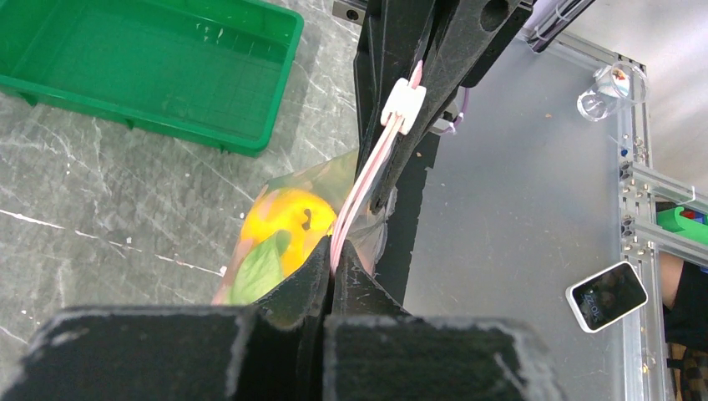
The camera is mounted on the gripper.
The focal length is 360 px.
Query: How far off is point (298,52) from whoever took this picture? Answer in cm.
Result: 61.0 centimetres.
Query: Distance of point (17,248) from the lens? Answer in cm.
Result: 42.6 centimetres.
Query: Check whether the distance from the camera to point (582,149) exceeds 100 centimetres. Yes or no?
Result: No.
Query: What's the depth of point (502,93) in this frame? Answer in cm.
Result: 69.1 centimetres.
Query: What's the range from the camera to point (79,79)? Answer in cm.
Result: 50.4 centimetres.
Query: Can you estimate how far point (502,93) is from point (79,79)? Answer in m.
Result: 0.701 metres.
